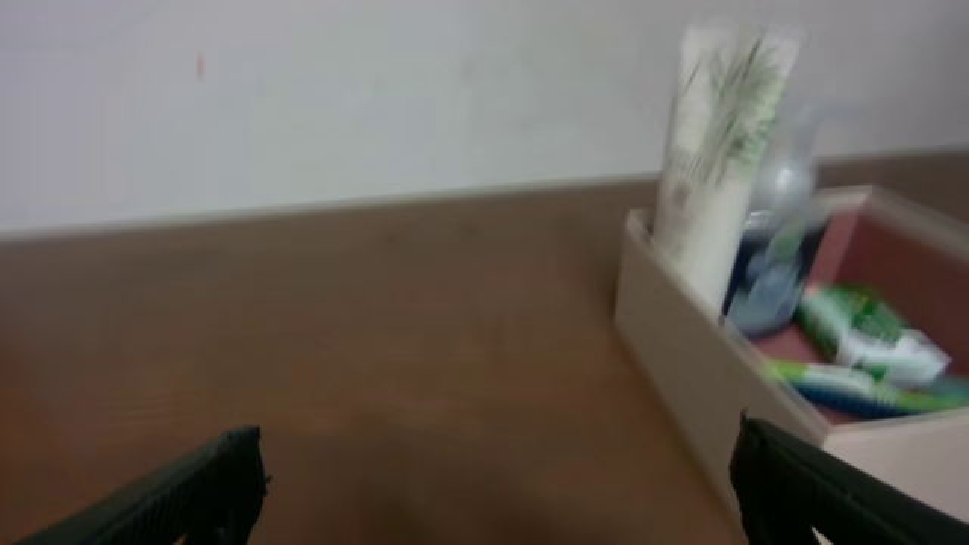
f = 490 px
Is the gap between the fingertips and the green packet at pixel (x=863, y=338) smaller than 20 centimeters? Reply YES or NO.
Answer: NO
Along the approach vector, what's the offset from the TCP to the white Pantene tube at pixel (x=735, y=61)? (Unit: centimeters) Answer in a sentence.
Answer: The forward offset of the white Pantene tube at pixel (x=735, y=61) from the gripper's fingertips along the gripper's pointing direction is 19 centimeters.
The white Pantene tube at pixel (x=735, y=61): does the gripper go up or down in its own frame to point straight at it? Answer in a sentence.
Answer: For pointing at the white Pantene tube at pixel (x=735, y=61), the required vertical shift in the end effector's frame is up.
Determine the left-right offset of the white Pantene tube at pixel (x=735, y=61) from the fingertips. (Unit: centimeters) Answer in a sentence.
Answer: For the fingers to line up with the white Pantene tube at pixel (x=735, y=61), the hand should shift 12 centimeters to the right.
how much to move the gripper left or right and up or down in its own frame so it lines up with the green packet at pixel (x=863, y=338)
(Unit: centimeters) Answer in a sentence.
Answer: In the gripper's own frame, pointing the fingers straight at the green packet at pixel (x=863, y=338) calls for a shift of 24 centimeters to the right and 10 centimeters down.
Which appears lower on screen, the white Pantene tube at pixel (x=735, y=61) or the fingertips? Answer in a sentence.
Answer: The fingertips are lower in the image.
